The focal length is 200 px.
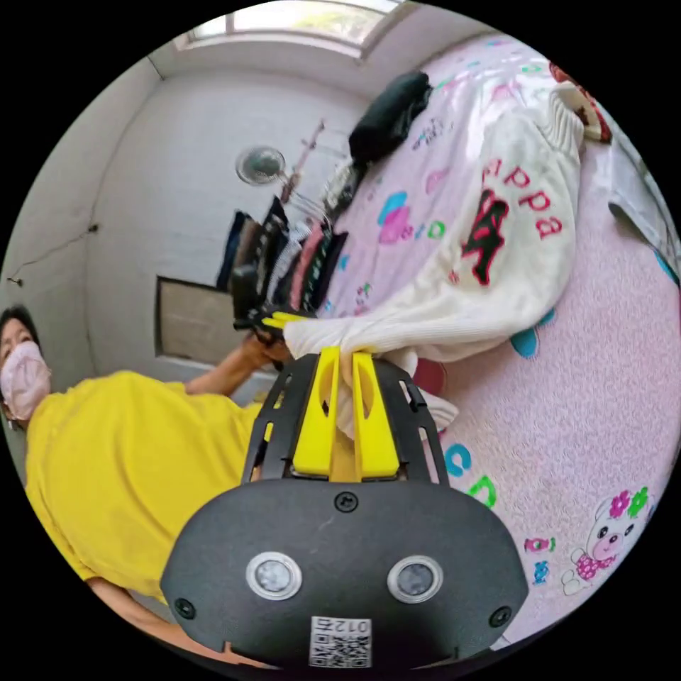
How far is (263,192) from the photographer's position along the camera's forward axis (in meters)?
1.381

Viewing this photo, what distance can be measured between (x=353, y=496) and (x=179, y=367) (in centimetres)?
259.7

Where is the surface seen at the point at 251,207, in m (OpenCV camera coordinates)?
(-0.792, -1.222, 1.412)

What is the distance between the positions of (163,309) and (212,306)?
572mm

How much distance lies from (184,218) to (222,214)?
1.242 ft

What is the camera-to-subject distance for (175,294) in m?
1.539

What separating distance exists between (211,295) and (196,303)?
0.184 metres

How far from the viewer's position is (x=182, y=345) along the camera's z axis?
5.988ft

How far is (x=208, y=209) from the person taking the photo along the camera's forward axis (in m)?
1.280

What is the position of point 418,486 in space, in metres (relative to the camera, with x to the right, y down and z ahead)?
(0.022, 0.040, 0.045)

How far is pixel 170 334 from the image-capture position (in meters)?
1.710

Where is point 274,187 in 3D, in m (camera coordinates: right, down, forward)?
(-0.587, -1.404, 1.387)

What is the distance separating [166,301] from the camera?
1529 mm

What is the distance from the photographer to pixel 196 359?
196.3 cm

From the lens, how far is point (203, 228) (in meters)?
1.343

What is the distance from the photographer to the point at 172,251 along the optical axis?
4.309 ft
